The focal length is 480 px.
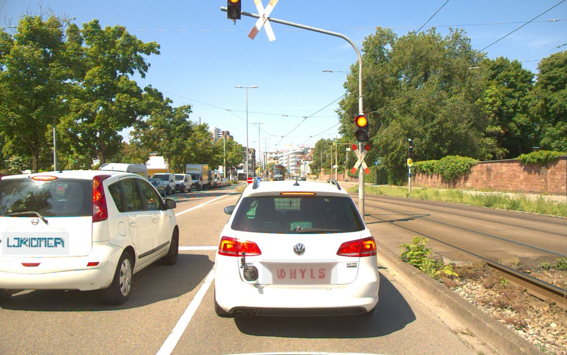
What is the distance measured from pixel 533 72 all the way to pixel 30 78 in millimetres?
76384

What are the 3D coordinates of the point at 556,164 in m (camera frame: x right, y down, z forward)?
(14.17, -0.50, 25.20)

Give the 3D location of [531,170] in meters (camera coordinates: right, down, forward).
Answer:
(14.11, -0.23, 27.63)

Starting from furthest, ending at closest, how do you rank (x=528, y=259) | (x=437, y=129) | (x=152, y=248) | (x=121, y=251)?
(x=437, y=129) > (x=528, y=259) > (x=152, y=248) > (x=121, y=251)

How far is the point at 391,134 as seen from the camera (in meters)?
52.6

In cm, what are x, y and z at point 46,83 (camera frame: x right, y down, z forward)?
(-1295, -464, 2559)

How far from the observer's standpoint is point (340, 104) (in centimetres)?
5985

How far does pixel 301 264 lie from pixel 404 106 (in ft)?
169

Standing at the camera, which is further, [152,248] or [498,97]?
[498,97]

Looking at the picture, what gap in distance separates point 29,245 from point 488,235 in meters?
9.14

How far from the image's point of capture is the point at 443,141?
168ft

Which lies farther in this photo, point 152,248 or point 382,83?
point 382,83

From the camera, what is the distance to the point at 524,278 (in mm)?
6762

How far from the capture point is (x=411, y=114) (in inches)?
2123

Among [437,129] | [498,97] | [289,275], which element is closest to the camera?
[289,275]

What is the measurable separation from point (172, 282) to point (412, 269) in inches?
141

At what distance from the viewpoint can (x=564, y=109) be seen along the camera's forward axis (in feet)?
260

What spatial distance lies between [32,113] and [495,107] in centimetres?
6773

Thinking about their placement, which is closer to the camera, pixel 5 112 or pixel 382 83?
pixel 5 112

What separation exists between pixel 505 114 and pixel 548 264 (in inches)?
3015

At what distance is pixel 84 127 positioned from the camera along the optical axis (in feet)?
106

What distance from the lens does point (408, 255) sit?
781 centimetres

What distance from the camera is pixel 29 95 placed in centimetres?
2264
